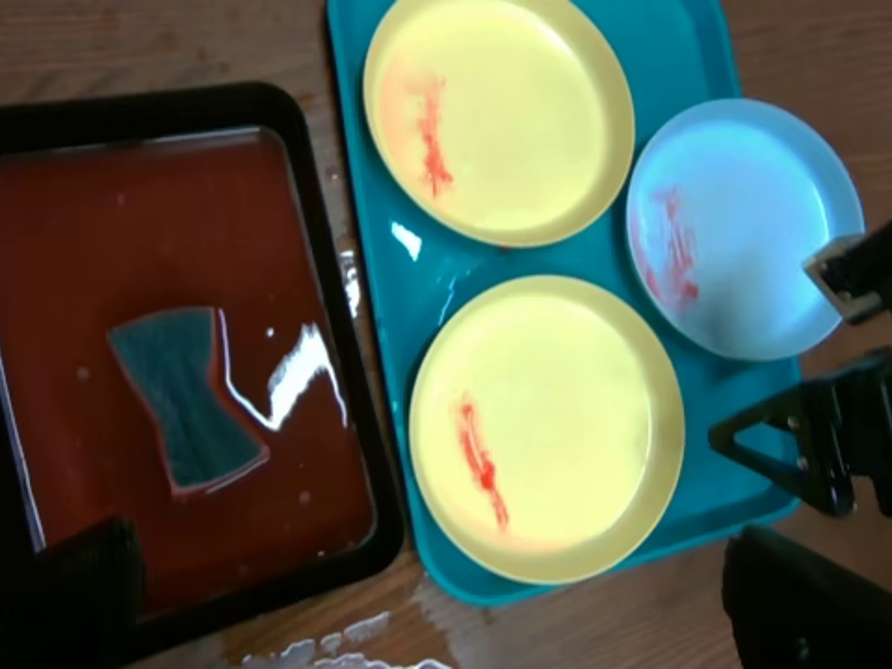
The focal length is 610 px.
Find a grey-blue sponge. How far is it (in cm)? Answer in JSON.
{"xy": [186, 394], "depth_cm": 31.2}
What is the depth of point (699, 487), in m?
0.42
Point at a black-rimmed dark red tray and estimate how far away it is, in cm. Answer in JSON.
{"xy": [62, 240], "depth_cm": 31.8}
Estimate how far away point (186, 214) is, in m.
0.34
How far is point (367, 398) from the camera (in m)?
0.35
